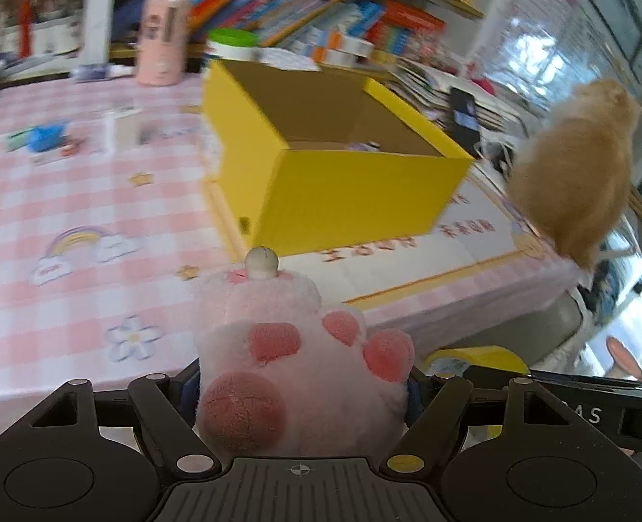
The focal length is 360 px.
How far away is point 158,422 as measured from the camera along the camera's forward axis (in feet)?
0.23

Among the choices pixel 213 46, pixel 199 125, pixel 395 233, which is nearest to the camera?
pixel 395 233

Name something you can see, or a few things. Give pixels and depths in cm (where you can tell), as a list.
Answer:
- yellow box (349, 196): 31.8 cm
- pink paw plush (300, 373): 9.8 cm
- yellow tape roll (475, 359)

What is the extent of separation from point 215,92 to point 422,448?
38.8cm

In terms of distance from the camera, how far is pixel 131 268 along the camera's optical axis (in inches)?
10.84

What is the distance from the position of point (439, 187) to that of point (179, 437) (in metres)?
0.37

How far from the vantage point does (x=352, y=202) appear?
32.6 centimetres

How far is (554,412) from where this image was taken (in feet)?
0.24

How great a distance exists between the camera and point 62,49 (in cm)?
54.2

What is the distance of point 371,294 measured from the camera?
1.134 feet

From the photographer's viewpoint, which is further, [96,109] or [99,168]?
[96,109]

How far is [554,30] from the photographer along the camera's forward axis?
4.029 feet

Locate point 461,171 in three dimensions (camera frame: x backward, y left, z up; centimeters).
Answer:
(-37.6, -16.0, 10.1)

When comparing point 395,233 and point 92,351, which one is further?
point 395,233

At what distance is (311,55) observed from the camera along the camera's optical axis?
2.393ft

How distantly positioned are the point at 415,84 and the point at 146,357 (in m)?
0.80

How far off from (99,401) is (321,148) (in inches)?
19.20

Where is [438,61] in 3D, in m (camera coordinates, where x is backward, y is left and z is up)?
(-0.889, -0.346, 0.579)
